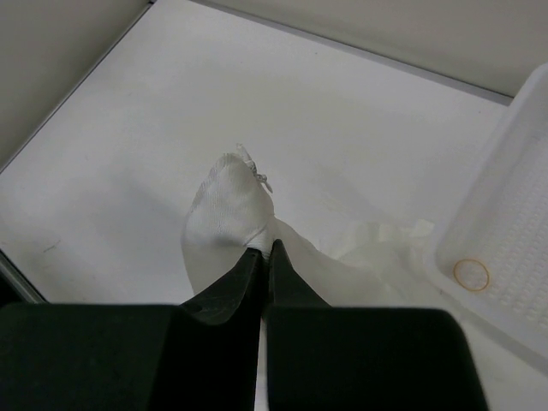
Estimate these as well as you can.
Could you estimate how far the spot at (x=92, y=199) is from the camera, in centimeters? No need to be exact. around 66 cm
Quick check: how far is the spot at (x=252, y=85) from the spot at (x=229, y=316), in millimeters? around 665 mm
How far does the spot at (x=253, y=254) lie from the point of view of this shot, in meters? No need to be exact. around 0.12 m
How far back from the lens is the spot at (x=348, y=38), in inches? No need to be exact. around 26 in
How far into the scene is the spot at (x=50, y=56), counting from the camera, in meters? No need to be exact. around 0.79 m
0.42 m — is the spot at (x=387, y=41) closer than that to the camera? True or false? false
